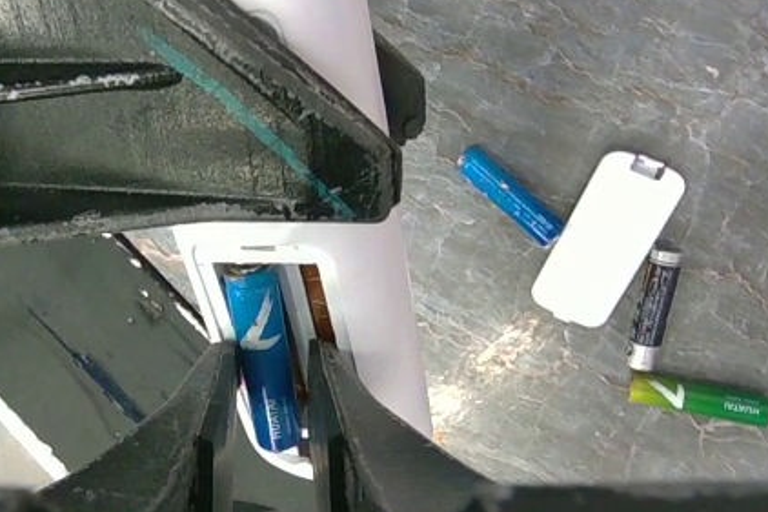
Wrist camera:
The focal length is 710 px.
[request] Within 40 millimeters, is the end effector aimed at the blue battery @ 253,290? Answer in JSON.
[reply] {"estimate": true}
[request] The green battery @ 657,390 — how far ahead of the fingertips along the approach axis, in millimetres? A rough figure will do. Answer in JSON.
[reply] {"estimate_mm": 38}
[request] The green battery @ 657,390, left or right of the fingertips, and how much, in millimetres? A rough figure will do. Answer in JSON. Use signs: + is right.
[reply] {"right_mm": 131}
